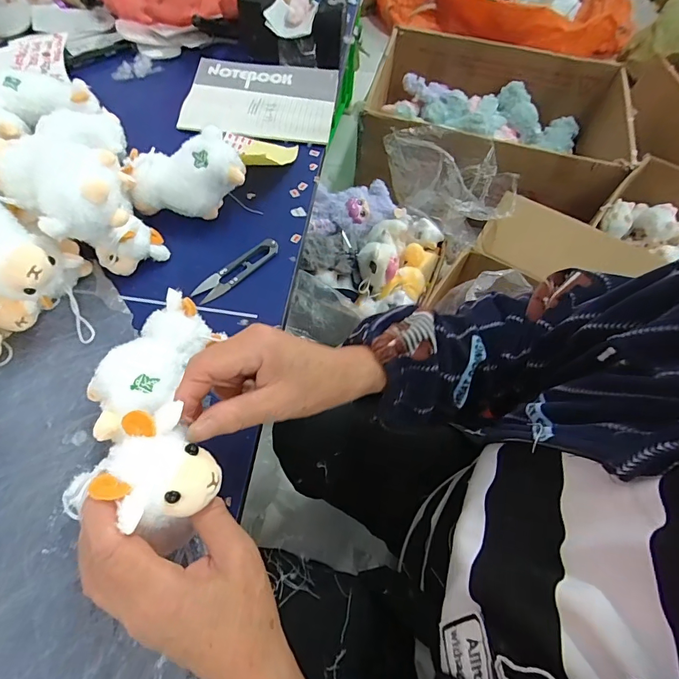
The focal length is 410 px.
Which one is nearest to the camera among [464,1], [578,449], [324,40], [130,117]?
[578,449]

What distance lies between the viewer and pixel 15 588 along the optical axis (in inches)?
10.92

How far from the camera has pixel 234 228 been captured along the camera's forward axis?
0.46 metres

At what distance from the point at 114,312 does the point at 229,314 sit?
10.9cm

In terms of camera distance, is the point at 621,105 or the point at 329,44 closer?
the point at 329,44

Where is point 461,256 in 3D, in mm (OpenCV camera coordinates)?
(244, -165, 807)

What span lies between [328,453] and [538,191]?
2.785ft

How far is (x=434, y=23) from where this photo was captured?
1.69 metres

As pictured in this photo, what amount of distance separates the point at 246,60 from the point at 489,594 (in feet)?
2.25

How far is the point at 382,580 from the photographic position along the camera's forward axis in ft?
1.51

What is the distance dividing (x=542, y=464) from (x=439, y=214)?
0.58 metres

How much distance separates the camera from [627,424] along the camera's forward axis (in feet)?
0.75

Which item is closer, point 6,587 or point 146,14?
point 6,587

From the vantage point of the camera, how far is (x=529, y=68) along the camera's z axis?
120.8 cm

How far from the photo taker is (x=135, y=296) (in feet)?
1.33

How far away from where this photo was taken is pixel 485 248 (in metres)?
0.85

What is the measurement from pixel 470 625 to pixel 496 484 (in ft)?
0.28

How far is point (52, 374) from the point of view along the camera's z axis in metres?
0.36

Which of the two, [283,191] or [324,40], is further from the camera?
[324,40]

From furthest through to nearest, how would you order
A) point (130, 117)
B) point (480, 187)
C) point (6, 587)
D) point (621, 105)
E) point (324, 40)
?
point (621, 105)
point (480, 187)
point (324, 40)
point (130, 117)
point (6, 587)

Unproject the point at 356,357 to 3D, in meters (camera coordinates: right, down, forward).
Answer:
(0.013, 0.013, 0.293)

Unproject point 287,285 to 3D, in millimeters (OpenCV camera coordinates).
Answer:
(-55, -58, 429)

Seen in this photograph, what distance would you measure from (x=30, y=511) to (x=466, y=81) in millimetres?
1523
